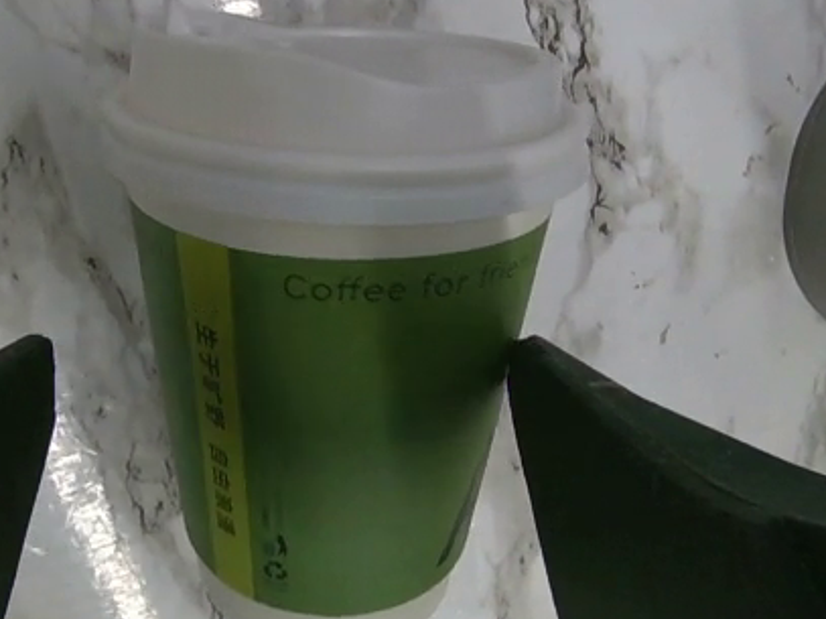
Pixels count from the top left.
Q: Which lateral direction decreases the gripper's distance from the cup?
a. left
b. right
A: b
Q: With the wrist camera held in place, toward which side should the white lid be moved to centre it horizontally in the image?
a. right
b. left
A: a
